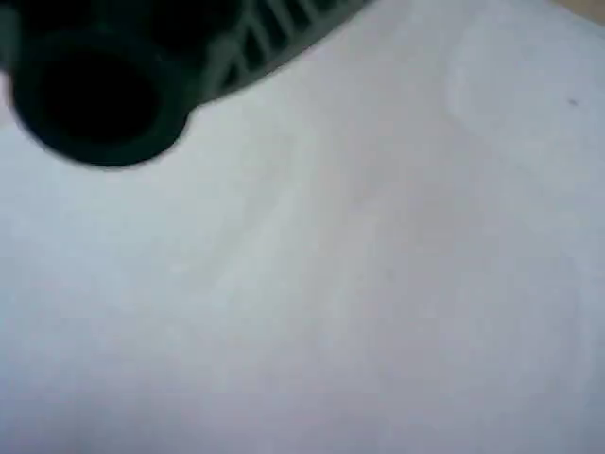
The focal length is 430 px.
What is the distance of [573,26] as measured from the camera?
0.161m

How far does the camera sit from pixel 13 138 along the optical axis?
0.184 metres

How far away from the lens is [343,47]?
16.6 centimetres

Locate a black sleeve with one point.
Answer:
(95,105)

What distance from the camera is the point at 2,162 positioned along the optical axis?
18.9 centimetres

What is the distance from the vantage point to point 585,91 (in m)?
0.172
